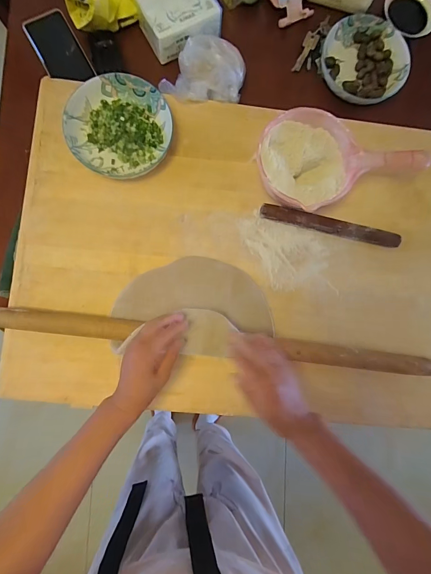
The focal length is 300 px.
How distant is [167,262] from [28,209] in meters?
0.250

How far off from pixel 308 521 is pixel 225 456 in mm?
667

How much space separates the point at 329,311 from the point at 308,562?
115.6 cm

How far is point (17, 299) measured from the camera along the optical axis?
19.28 inches

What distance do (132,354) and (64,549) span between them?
1.146 meters

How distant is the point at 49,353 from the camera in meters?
0.490

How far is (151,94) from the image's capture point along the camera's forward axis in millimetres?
518

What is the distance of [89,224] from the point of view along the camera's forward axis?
1.698ft

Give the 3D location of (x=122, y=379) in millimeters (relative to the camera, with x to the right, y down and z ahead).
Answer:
(-128, 128, 409)

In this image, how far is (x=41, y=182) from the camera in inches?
20.24

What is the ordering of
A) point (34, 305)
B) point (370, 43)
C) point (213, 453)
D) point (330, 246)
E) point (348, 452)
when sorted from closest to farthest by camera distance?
point (348, 452) → point (34, 305) → point (330, 246) → point (370, 43) → point (213, 453)

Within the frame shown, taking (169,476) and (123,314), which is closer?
(123,314)

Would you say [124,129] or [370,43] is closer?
[124,129]

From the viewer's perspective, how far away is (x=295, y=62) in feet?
2.015

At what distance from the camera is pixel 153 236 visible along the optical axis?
1.702 ft

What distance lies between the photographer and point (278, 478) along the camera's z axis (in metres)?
1.242

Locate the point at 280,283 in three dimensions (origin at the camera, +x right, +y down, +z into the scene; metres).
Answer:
(0.115, -0.005, 0.530)

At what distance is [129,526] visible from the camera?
48.5 centimetres

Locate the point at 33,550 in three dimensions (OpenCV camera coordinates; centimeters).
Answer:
(-18.5, 26.8, 29.8)

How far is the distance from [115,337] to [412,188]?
1.971 ft

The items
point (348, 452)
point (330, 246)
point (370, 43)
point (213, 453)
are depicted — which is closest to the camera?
point (348, 452)

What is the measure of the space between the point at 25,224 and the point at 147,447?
2.089ft

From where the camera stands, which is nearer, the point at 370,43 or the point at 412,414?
the point at 412,414
